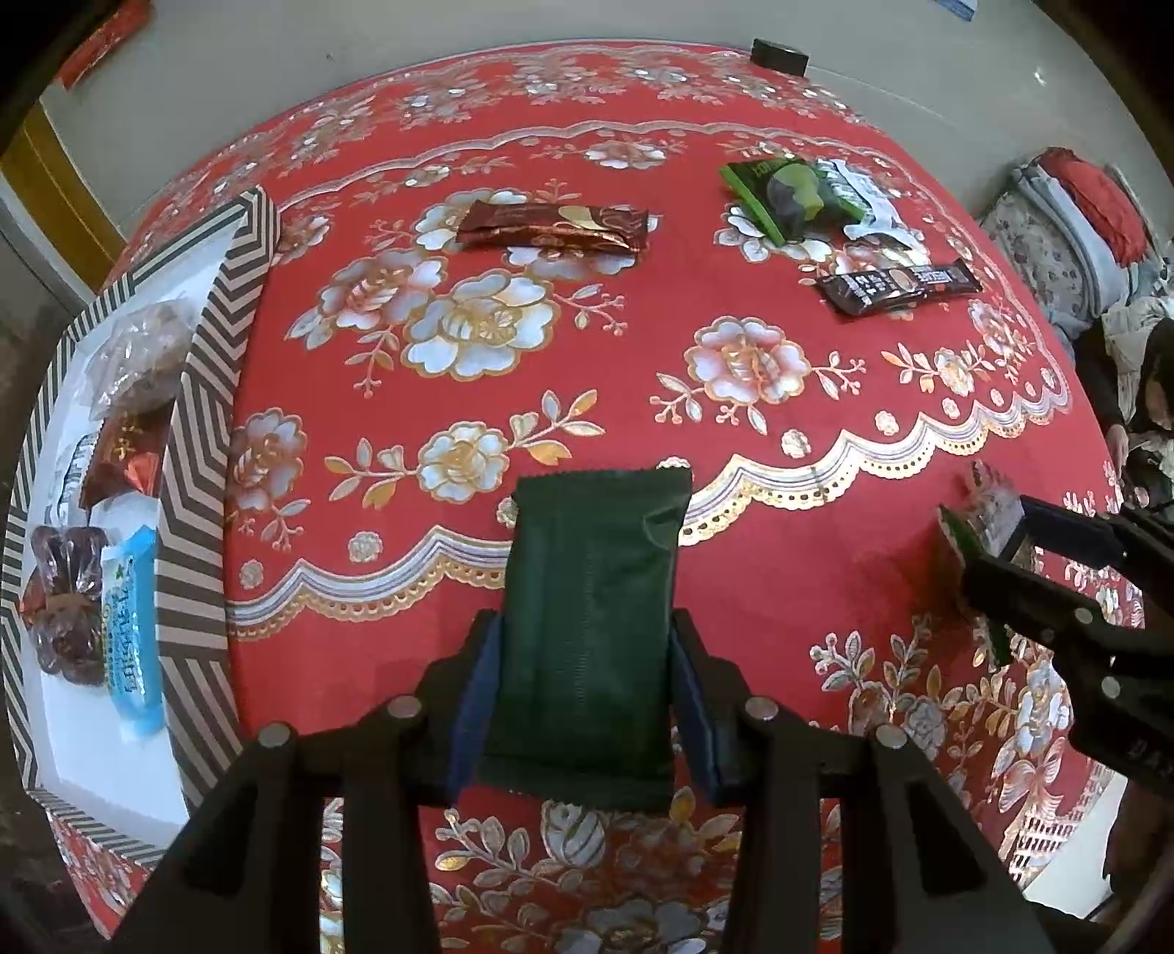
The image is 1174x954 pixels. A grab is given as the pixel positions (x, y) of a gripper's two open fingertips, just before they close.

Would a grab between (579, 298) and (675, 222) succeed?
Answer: No

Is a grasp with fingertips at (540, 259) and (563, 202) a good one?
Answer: Yes

